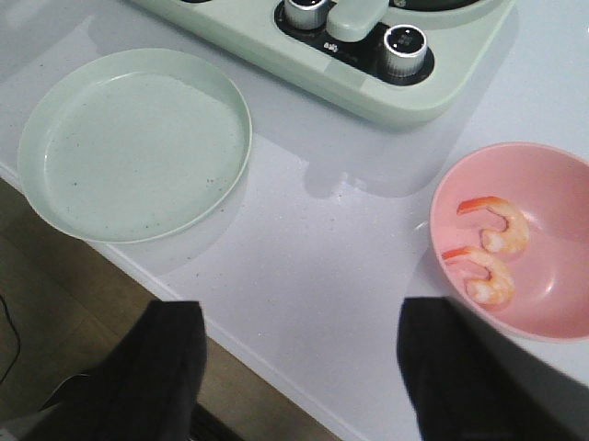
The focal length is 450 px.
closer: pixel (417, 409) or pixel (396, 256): pixel (417, 409)
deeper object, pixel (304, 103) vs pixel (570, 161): pixel (304, 103)
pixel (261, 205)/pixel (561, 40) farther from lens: pixel (561, 40)
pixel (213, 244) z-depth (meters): 0.35
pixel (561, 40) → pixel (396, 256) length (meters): 0.28
